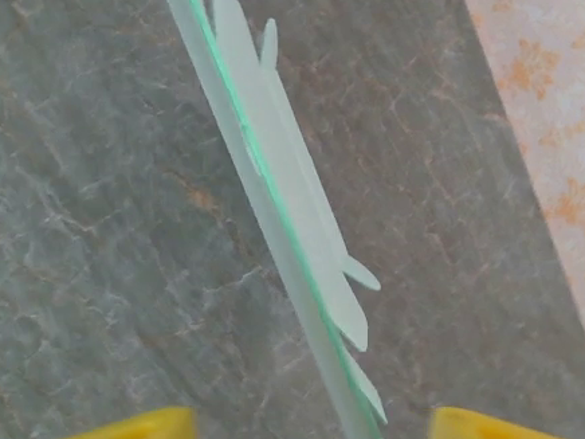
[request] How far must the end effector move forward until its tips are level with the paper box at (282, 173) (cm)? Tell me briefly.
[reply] 30.4 centimetres more.
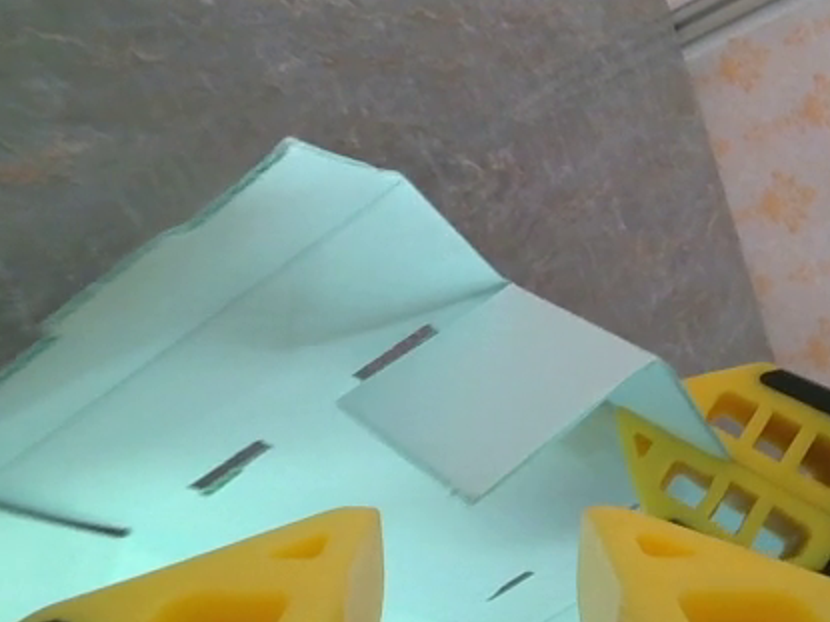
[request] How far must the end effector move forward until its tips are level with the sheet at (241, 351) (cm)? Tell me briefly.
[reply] 5.3 centimetres more.
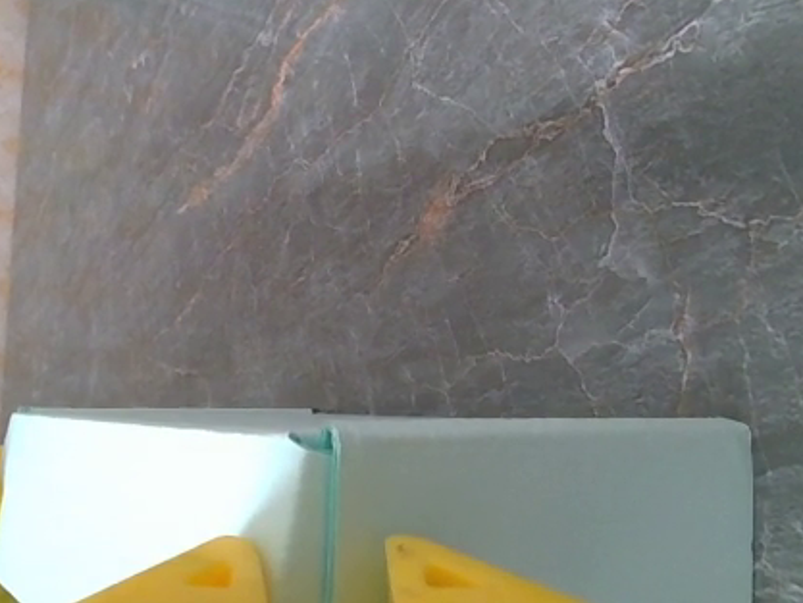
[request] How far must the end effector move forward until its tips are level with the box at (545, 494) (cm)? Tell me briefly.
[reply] 1.5 centimetres more.
